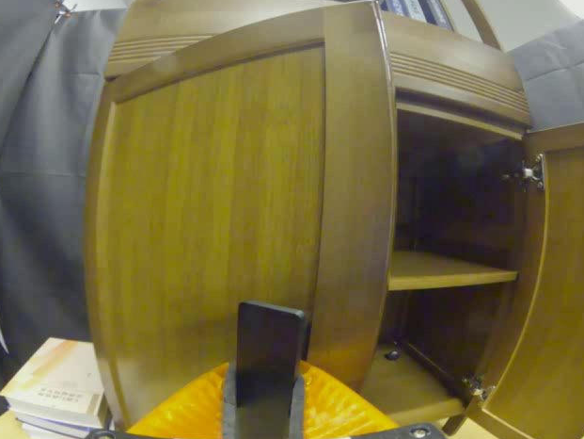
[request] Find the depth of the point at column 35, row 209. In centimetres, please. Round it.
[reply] 63
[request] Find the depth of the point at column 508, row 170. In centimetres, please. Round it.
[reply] 39
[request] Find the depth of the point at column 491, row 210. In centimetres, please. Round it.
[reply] 43
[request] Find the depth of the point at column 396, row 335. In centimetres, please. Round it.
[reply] 70
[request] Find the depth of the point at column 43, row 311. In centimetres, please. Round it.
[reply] 63
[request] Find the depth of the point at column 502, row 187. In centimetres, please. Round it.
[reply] 41
